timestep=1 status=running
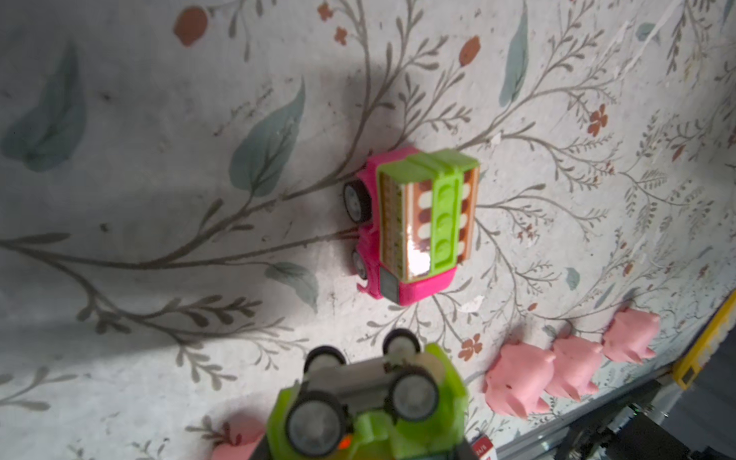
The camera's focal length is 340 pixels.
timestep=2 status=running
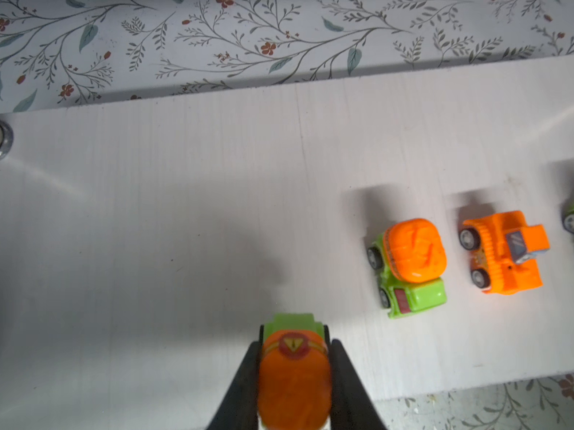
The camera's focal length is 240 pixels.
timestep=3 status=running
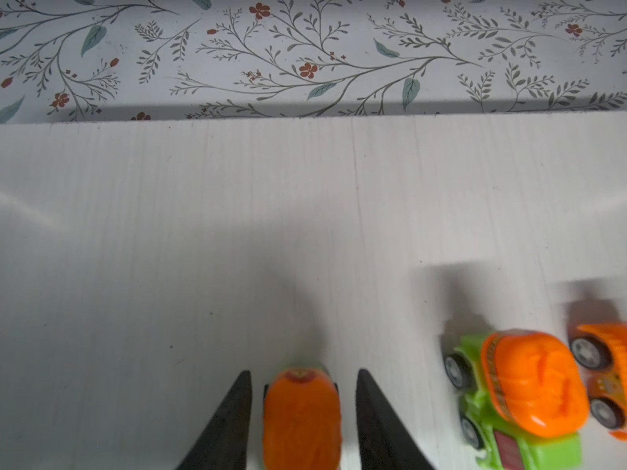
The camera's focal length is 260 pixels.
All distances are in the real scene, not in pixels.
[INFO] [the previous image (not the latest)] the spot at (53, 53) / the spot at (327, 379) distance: 37.8cm.
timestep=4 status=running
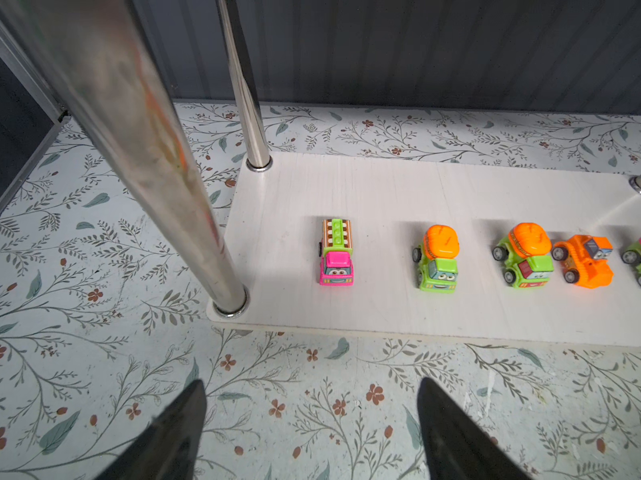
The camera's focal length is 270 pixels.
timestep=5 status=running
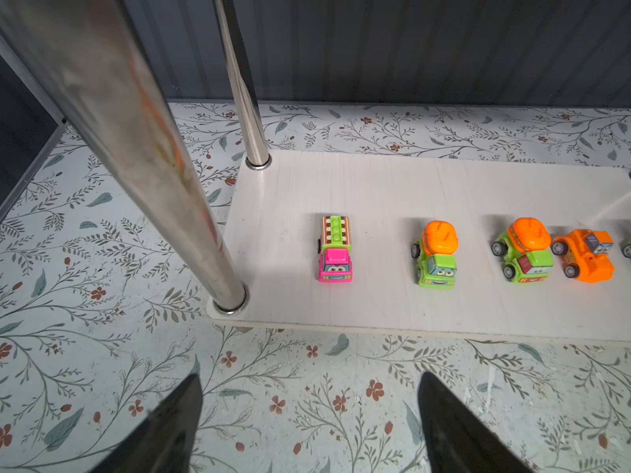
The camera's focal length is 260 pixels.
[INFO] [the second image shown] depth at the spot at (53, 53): 26.3cm.
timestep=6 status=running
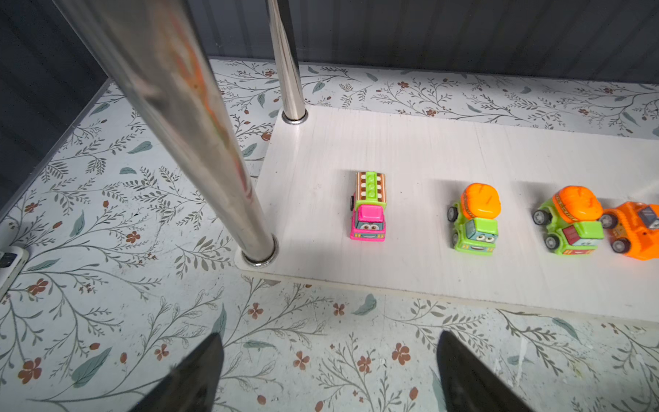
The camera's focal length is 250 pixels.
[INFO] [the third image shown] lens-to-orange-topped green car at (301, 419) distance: 8.0cm.
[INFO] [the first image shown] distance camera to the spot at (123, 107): 7.6cm.
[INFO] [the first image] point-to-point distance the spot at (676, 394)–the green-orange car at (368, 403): 71.6cm.
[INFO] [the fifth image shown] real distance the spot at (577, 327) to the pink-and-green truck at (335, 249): 21.5cm.
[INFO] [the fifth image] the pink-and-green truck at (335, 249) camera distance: 22.2cm.
